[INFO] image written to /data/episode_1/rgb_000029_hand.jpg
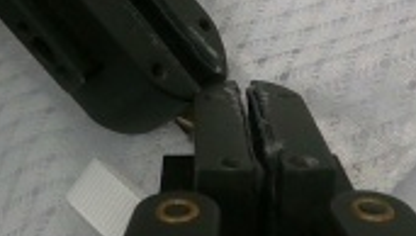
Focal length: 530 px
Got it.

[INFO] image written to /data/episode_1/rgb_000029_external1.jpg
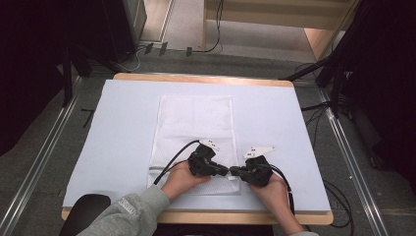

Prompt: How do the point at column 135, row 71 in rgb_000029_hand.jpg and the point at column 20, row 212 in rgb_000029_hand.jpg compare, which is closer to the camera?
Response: Closer: the point at column 135, row 71 in rgb_000029_hand.jpg

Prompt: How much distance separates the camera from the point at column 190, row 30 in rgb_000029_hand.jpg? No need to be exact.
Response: It's 105mm away.

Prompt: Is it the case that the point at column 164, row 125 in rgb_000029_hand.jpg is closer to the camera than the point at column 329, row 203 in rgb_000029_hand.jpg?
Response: no

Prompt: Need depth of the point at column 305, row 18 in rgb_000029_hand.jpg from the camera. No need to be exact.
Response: It's about 122mm away.

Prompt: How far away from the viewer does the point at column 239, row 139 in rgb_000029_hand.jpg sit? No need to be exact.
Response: Approximately 78mm.

